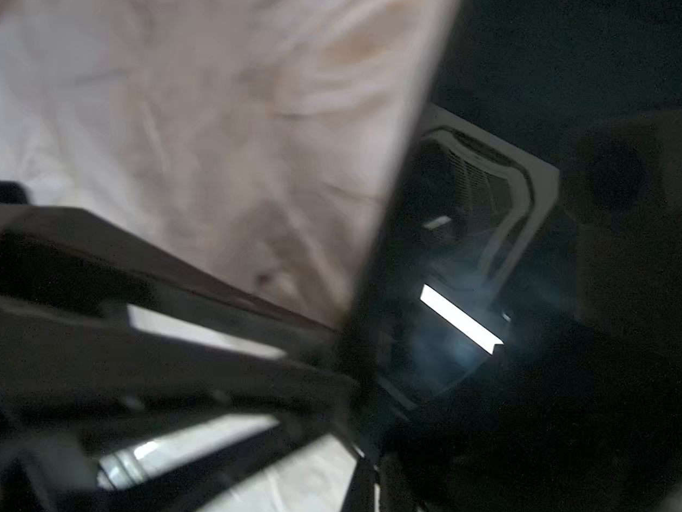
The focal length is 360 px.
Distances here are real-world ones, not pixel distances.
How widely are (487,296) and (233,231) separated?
87mm

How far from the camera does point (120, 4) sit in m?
0.15

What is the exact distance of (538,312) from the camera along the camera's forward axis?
3.11 inches

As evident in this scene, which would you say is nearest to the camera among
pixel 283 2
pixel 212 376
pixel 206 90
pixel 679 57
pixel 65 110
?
pixel 679 57

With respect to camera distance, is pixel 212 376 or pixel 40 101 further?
pixel 40 101

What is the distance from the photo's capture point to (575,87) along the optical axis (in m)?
0.07

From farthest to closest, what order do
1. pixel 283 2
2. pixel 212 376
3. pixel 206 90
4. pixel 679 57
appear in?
pixel 206 90 > pixel 283 2 > pixel 212 376 > pixel 679 57

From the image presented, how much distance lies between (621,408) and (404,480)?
50 mm

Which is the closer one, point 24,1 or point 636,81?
point 636,81

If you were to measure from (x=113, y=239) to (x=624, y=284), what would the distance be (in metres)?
0.12

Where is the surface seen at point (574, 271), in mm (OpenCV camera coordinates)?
(50, 3, 73)

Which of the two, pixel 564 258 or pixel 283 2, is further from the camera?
pixel 283 2

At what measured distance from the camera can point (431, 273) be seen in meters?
0.09

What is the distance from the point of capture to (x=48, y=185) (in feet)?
0.72

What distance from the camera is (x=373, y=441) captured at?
106 mm

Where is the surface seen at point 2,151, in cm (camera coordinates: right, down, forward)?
(-20.8, -6.0, 25.3)

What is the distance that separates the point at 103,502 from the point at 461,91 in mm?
121

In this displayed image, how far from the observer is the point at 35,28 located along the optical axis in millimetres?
197

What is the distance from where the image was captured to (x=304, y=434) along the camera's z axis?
96mm

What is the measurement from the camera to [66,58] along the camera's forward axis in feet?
0.60

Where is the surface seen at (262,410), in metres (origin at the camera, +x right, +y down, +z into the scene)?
(-0.018, 0.035, 0.089)

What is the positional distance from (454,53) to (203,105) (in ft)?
0.29

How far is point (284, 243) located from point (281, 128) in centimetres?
3.2
